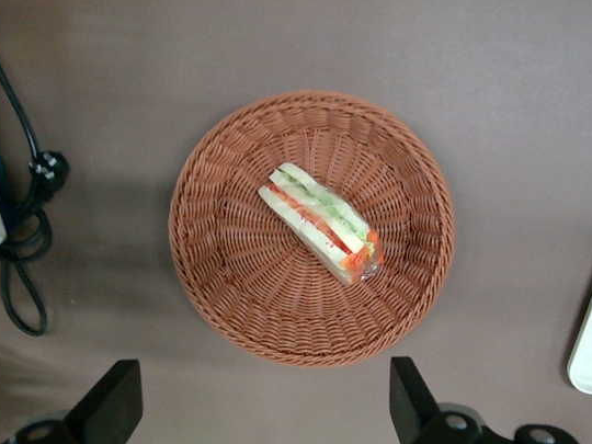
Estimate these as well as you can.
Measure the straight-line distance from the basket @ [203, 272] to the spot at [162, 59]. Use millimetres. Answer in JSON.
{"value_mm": 232}
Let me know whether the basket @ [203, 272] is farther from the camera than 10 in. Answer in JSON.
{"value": true}
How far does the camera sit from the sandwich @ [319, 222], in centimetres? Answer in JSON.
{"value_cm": 38.5}
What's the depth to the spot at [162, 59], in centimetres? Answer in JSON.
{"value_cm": 46.0}
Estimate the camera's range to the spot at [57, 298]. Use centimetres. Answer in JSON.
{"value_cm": 53.9}
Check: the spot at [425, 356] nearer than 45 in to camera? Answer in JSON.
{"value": true}
